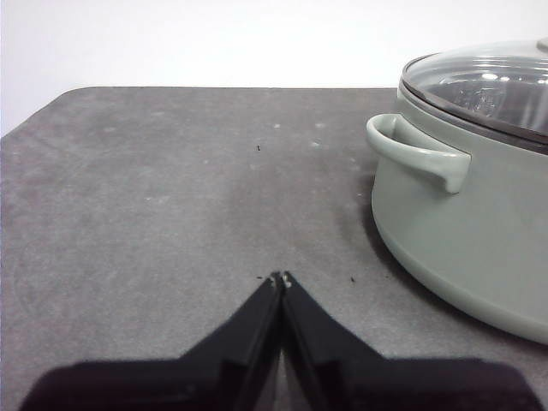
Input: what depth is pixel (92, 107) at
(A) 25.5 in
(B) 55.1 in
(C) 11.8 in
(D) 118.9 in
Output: (A) 25.5 in
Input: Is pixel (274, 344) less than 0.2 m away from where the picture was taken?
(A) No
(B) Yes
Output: (B) Yes
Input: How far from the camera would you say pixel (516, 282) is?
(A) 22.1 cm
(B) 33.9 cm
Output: (A) 22.1 cm
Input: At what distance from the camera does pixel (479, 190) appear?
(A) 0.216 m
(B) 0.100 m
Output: (A) 0.216 m
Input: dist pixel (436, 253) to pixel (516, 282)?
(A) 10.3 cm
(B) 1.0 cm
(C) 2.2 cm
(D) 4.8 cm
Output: (D) 4.8 cm
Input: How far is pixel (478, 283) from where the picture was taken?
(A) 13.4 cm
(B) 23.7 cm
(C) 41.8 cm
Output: (B) 23.7 cm
